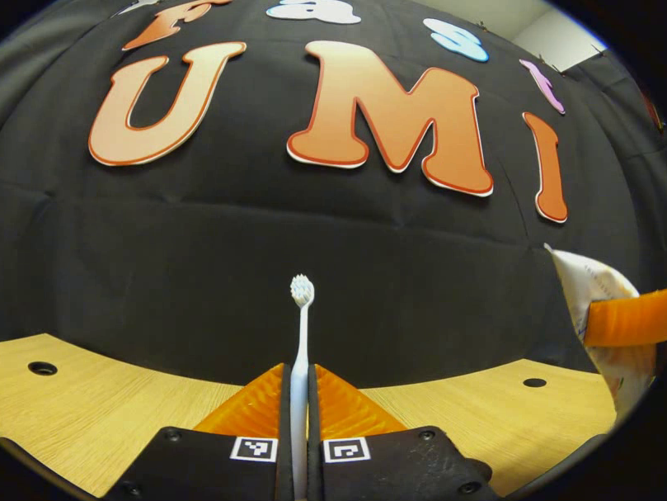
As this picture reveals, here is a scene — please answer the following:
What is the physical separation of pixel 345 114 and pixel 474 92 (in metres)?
0.384

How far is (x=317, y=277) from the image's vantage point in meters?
0.391

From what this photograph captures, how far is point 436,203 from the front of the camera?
44.1 centimetres

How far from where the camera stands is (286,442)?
0.185 feet

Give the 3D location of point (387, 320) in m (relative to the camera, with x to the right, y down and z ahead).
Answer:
(0.091, 0.131, 0.418)

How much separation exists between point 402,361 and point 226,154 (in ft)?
1.621

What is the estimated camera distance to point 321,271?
393 mm

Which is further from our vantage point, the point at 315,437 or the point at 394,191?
the point at 394,191

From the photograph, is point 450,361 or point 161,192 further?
point 450,361

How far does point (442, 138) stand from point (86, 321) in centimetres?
77.2

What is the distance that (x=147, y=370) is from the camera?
1.080ft

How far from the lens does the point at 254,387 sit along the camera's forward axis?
0.308ft

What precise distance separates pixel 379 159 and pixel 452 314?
1.124ft

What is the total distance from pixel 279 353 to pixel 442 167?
457 mm

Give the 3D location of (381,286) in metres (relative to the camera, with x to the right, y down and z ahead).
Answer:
(0.078, 0.066, 0.415)

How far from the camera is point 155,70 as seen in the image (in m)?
0.323

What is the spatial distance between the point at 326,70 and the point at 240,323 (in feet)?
1.698

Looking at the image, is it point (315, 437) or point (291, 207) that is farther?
point (291, 207)

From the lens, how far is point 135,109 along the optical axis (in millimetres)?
320

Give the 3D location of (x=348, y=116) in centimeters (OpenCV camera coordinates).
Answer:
(3.2, -25.2, 38.9)

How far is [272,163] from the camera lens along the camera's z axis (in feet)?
1.228
